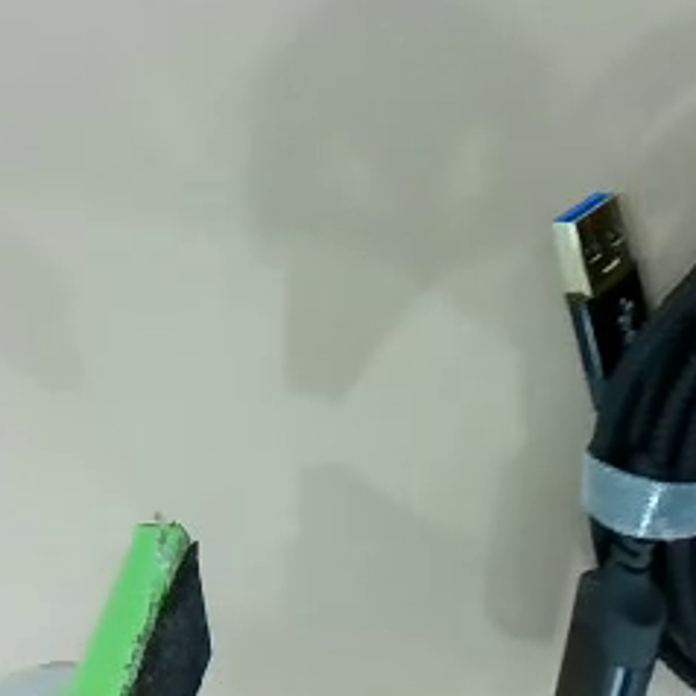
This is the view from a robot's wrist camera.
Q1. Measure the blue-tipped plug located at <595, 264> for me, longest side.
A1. 0.025m.

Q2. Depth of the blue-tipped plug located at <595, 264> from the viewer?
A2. 0.159m.

